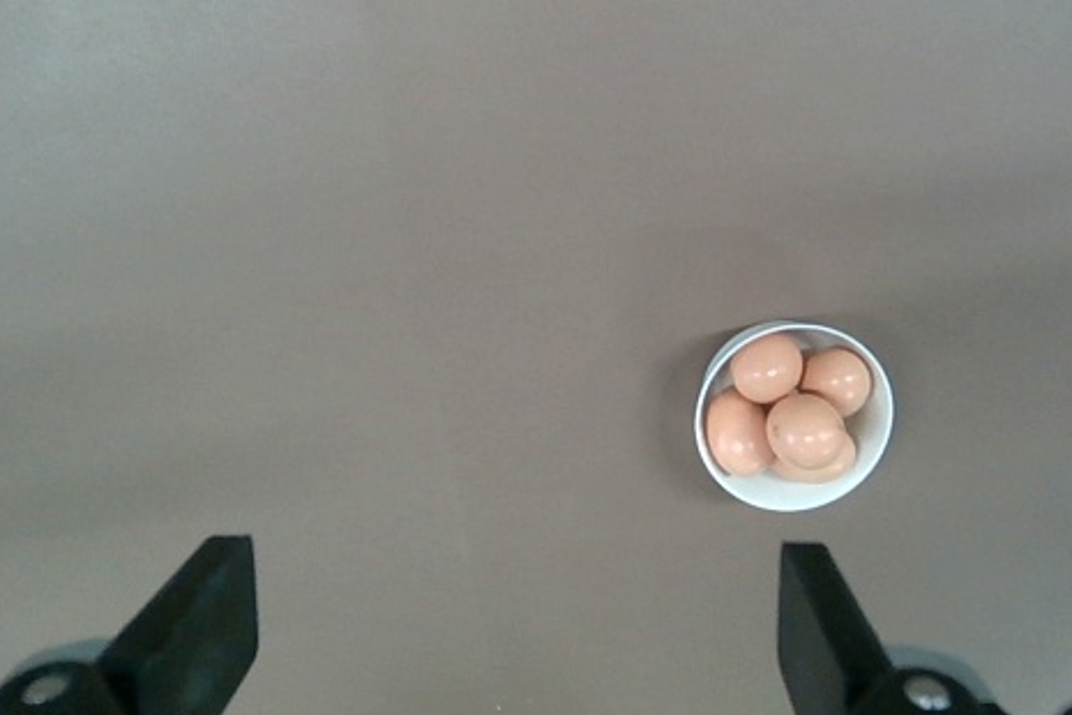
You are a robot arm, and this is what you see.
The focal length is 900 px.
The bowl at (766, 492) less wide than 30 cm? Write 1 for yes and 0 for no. 1
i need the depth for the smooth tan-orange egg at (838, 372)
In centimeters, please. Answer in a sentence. Seen from the camera, the smooth tan-orange egg at (838, 372) lies at a depth of 52.2 cm.
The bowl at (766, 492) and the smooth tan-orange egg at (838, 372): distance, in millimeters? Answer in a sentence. The estimated distance from the smooth tan-orange egg at (838, 372) to the bowl at (766, 492) is 84 mm.
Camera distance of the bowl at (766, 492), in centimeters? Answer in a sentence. Looking through the camera, the bowl at (766, 492) is about 53.3 cm away.
